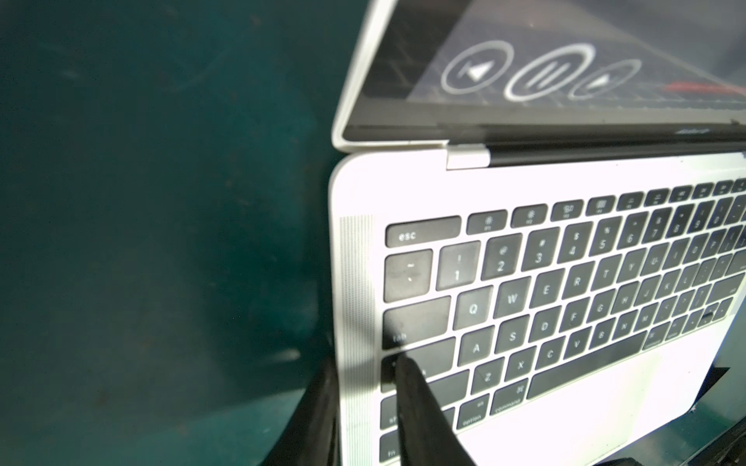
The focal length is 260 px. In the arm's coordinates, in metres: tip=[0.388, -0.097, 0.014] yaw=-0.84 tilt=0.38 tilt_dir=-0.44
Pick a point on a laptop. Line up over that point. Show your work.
Laptop: pixel (537, 185)
Spot straight below the gripper: (369, 373)
Error right in the image ≈ 0.060 m
Error up in the image ≈ 0.062 m
Image right, in the arm's axes = (cos(yaw), sin(yaw)) = (cos(-0.84), sin(-0.84)) = (0.667, -0.745)
Image up, in the arm's axes = (-sin(yaw), cos(yaw)) = (0.745, 0.667)
Move = error right × image right + error up × image up = 0.060 × (0.667, -0.745) + 0.062 × (0.745, 0.667) = (0.086, -0.003) m
New position = tip + move = (0.388, -0.097) + (0.086, -0.003) = (0.474, -0.100) m
Length of the move = √(0.086² + (-0.003)²) = 0.086 m
Lined up to begin with (within 0.02 m)? 0.086 ≥ 0.02, so no
